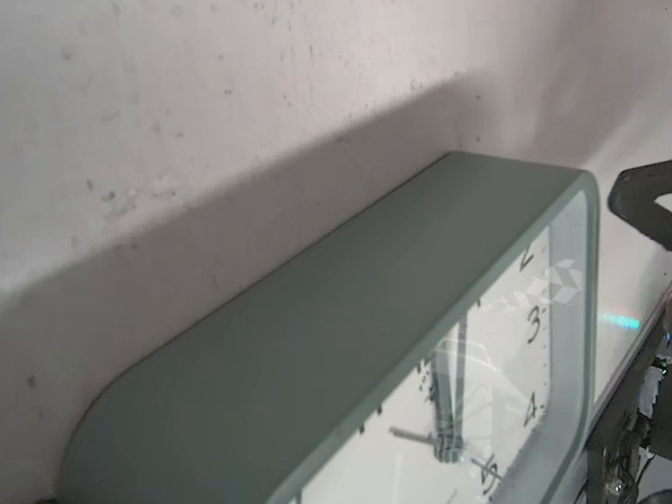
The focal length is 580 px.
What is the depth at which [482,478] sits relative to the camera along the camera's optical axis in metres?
0.161

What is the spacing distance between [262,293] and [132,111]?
0.147 feet

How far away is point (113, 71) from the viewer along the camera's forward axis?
90mm

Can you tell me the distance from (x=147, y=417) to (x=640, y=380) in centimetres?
38.6

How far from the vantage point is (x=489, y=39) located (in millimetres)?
191

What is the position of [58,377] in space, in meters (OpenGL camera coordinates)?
(-0.046, -0.019, -0.097)

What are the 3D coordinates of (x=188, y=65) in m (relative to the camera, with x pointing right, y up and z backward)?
(-0.027, 0.032, -0.101)

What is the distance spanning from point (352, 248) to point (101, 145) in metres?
0.060

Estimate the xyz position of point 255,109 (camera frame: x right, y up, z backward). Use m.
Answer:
(-0.017, 0.028, -0.116)

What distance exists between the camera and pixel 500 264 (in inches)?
4.86

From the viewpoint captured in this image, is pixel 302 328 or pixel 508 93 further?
pixel 508 93

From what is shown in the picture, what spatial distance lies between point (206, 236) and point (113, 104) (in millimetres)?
32

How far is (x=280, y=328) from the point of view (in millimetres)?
112

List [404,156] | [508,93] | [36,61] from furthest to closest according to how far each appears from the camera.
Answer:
[508,93] → [404,156] → [36,61]

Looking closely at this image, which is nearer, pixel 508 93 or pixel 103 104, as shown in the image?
pixel 103 104

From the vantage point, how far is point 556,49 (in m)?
0.239

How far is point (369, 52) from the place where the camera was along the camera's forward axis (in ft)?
0.463

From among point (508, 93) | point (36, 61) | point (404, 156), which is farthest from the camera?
point (508, 93)

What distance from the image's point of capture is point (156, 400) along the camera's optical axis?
0.327 feet

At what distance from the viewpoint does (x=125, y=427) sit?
96 mm

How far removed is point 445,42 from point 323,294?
9.0 cm

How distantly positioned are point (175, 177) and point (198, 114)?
0.012 metres

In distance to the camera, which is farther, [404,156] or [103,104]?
[404,156]
